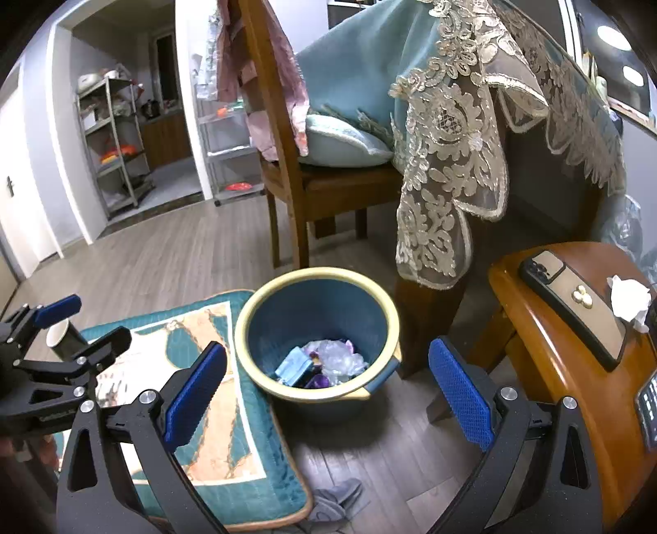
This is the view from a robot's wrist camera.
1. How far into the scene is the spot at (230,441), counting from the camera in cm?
The camera is 26.4 cm from the spot at (230,441).
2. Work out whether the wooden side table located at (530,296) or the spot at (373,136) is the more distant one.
The spot at (373,136) is the farther one.
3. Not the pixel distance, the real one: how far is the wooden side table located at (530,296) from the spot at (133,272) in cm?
About 141.7 cm.
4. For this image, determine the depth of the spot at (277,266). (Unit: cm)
About 93.5 cm from the camera.
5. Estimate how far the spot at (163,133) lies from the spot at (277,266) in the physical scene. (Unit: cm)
About 306.6 cm apart.
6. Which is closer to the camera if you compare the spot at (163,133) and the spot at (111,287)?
The spot at (111,287) is the nearer one.
